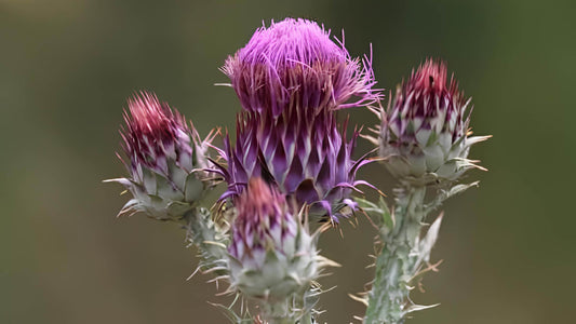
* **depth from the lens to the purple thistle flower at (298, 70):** 24 cm
